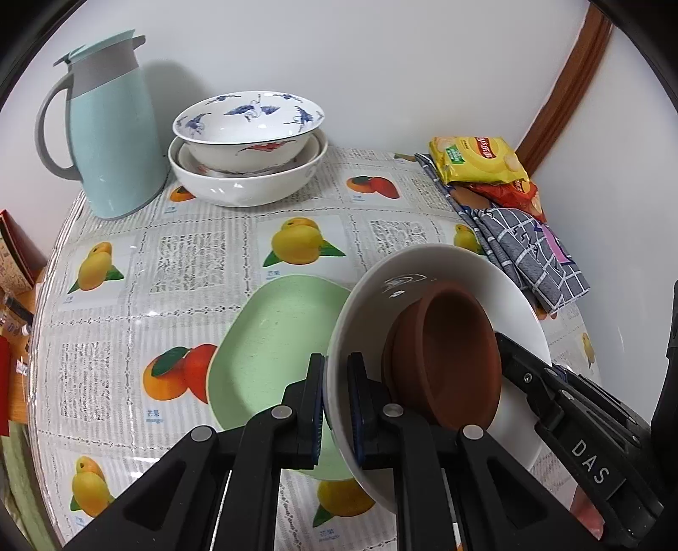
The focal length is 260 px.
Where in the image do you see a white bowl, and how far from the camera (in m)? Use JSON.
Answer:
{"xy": [424, 271], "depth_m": 0.125}

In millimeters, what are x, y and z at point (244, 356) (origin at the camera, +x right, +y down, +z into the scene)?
(-69, 46, 187)

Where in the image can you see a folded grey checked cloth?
[534,254]

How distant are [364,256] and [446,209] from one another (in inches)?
7.96

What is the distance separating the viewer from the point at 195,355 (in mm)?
195

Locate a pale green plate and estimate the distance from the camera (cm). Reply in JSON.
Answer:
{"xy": [276, 339], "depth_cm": 20.4}

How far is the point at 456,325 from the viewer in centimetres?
12.3

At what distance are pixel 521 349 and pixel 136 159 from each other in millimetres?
393

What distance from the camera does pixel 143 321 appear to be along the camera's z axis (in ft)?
0.635

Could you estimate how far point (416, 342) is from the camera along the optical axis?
0.278ft

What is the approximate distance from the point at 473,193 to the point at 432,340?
0.422 meters

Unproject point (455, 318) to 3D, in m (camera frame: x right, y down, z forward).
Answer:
(0.061, 0.012, 0.122)

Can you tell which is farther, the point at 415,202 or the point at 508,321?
the point at 415,202

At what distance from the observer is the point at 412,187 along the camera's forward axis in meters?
0.387

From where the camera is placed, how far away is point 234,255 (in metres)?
0.248

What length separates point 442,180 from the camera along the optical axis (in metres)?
0.399

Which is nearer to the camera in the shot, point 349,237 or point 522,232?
point 349,237

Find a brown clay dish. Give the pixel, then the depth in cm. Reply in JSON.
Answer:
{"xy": [458, 352], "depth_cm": 12.3}

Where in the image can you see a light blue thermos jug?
(115,140)

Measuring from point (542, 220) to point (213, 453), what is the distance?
0.606 metres

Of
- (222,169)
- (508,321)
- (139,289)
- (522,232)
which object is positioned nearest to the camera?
(508,321)

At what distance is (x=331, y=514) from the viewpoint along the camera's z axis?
154mm
